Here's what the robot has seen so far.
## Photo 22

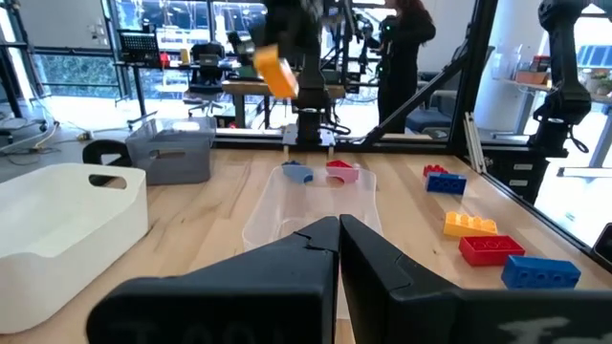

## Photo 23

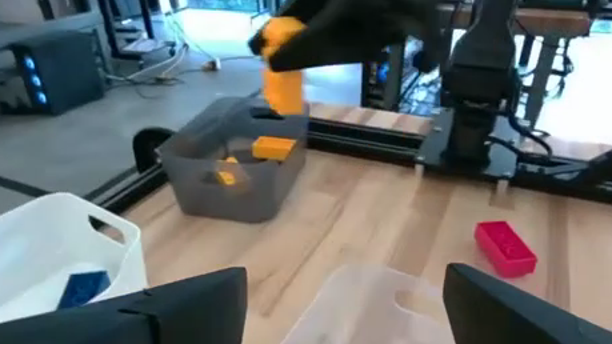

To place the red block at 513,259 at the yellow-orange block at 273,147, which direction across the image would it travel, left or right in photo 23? left
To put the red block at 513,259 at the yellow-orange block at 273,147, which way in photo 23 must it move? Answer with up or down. up
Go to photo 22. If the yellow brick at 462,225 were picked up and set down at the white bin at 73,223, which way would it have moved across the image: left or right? left
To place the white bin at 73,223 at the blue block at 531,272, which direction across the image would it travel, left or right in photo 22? right
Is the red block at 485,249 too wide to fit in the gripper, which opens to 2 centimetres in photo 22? yes
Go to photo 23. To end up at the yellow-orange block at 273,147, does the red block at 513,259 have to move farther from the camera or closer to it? farther
